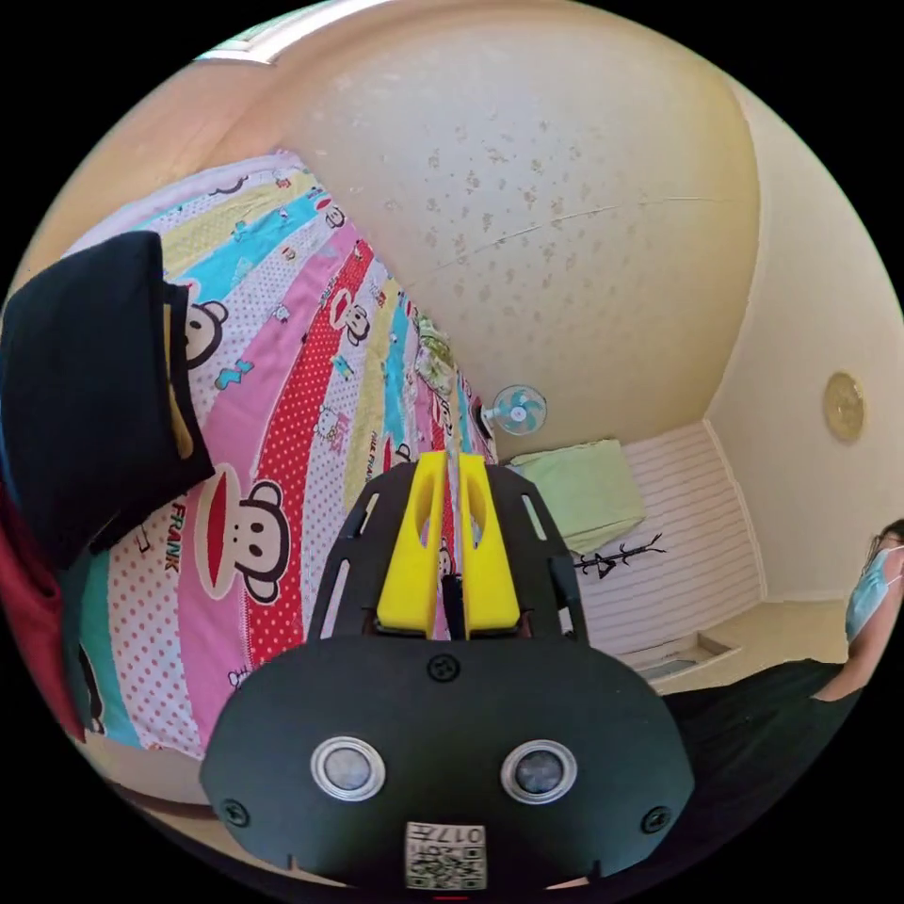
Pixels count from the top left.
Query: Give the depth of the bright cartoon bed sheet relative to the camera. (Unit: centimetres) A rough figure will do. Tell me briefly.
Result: Roughly 48 centimeters.
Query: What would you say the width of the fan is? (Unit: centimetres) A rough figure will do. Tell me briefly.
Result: 33 centimeters
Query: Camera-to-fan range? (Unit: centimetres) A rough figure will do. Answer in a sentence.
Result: It's roughly 154 centimeters from the lens.
